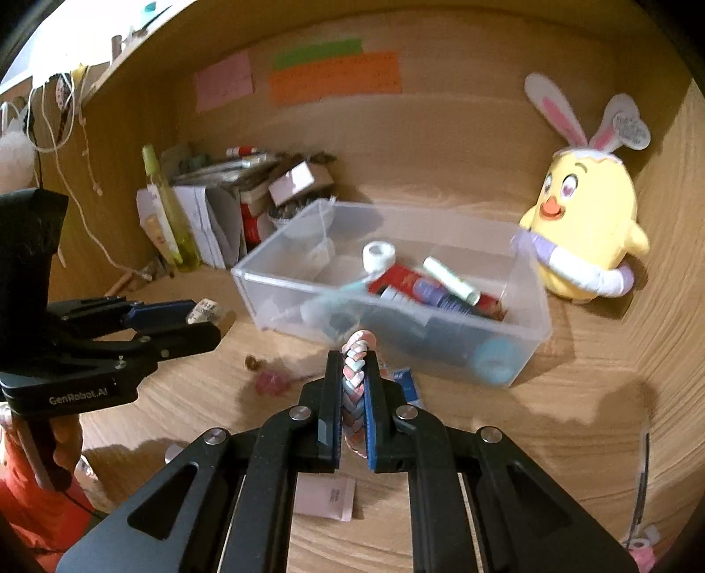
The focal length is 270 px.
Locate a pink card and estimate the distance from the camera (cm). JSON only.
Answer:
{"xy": [325, 498], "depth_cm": 14.1}

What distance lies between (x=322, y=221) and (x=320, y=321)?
6.60 inches

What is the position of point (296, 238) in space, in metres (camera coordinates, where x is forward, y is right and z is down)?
(0.305, -0.058, -0.063)

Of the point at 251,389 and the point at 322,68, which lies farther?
the point at 322,68

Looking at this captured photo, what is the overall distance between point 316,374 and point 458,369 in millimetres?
120

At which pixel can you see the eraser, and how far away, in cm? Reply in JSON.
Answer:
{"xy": [203, 311], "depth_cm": 17.1}

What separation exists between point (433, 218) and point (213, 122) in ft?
1.440

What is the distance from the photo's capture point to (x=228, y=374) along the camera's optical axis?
23.6 cm

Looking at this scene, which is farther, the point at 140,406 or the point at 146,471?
the point at 140,406

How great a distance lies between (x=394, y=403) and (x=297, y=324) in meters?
0.175

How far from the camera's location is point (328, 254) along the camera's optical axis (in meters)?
0.364

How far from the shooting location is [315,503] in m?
0.139

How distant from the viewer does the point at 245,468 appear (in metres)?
0.061

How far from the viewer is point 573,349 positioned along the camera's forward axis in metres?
0.200

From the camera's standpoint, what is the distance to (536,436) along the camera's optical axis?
150mm

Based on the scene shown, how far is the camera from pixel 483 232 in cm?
27.0

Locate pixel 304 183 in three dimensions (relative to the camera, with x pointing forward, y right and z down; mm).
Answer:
(351, -59, -151)

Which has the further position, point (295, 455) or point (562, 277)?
point (562, 277)

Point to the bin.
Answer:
(528,326)

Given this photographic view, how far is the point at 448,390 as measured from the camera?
0.657 feet
